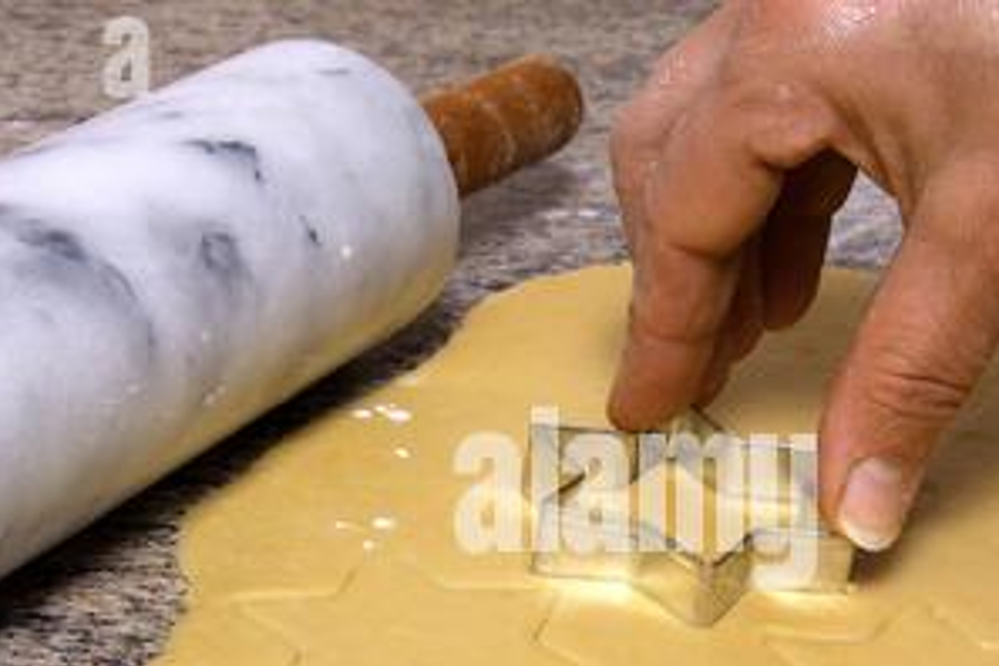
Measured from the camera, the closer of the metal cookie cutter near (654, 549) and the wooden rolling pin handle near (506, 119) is the metal cookie cutter.
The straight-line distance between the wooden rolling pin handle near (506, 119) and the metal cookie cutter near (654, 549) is two hundred thirty millimetres.
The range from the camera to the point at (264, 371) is eight hundred fifty millimetres.
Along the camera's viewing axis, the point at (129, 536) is eight hundred twenty-nine millimetres out.
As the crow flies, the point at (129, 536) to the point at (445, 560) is seventy-three millimetres.
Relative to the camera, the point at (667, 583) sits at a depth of seven hundred ninety-nine millimetres.
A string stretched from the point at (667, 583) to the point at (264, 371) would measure one hundred sixteen millimetres.
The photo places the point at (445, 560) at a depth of eight hundred thirteen millimetres.
